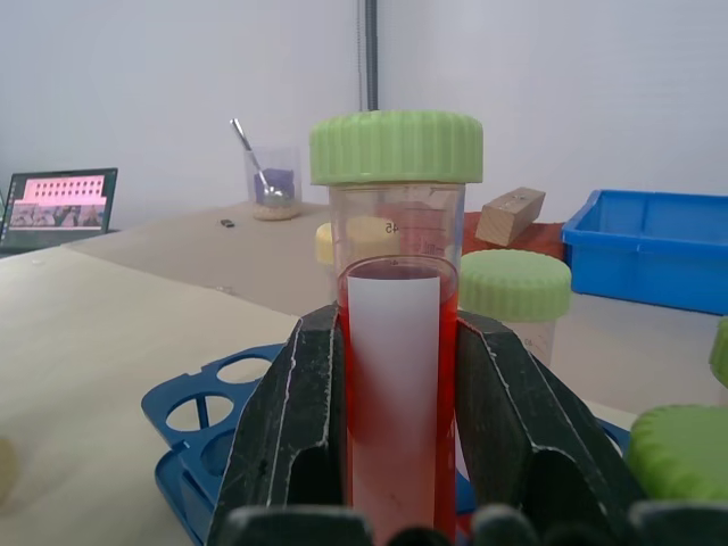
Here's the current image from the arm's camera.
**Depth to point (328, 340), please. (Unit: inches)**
The depth is 2.9 inches.

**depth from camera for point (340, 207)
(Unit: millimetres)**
That's 81 millimetres.

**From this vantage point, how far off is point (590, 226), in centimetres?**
That's 50.4 centimetres.

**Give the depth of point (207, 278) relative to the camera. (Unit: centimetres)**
48.1 centimetres.

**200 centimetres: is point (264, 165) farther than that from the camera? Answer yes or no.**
no

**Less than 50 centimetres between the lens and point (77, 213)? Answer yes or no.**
no

